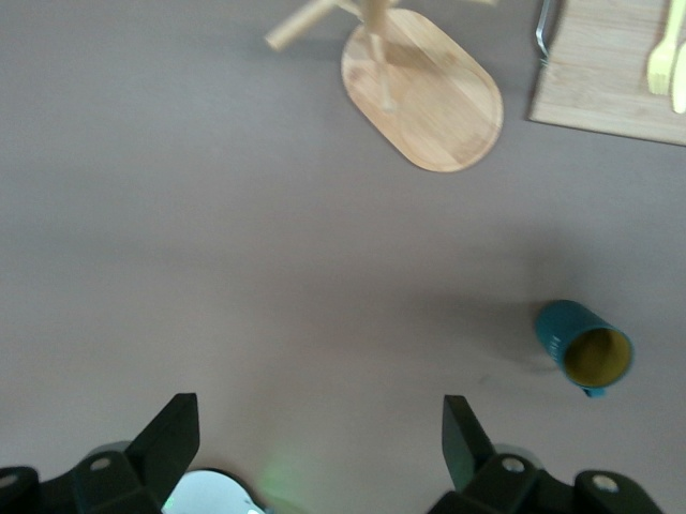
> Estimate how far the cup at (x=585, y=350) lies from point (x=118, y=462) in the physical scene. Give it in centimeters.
57.2 centimeters.
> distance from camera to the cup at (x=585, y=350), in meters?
0.538 meters.
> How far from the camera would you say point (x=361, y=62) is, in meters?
0.508 meters.
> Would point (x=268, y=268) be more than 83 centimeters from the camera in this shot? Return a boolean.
False
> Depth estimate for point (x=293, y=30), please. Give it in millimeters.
279 millimeters.
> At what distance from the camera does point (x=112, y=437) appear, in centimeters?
68.4 centimeters.
